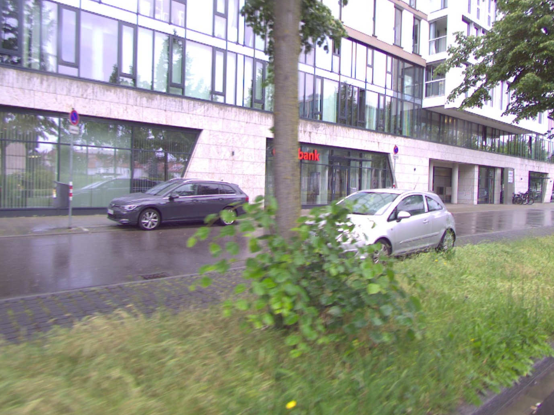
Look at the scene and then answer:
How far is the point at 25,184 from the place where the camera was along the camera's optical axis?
13546 mm

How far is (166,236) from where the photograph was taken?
1069 cm

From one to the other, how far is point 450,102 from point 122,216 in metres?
24.7

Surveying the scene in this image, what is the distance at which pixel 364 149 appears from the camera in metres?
24.4

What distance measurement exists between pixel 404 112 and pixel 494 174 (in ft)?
54.0

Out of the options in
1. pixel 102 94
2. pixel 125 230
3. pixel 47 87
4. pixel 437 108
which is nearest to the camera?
pixel 125 230

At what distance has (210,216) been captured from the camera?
9.74 feet

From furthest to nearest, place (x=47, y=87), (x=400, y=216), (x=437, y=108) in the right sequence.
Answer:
(x=437, y=108), (x=47, y=87), (x=400, y=216)

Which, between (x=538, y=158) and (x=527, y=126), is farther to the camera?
(x=538, y=158)

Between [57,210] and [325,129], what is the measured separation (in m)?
13.7

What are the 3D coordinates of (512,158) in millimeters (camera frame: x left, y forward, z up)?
(-22942, 38186, 4603)

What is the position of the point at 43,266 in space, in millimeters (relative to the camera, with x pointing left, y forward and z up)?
(4023, 7001, -980)

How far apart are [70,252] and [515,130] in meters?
42.2

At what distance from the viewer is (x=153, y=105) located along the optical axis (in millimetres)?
15806

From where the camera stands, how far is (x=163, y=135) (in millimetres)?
17669

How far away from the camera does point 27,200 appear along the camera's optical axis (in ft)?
45.1

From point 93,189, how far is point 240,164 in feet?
20.8

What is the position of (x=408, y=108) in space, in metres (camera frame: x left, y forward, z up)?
(-9.78, 29.19, 7.10)

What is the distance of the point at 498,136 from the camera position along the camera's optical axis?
122 ft

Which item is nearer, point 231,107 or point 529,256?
point 529,256

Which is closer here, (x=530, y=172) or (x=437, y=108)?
(x=437, y=108)

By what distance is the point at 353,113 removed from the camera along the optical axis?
933 inches

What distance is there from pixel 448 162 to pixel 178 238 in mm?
30202
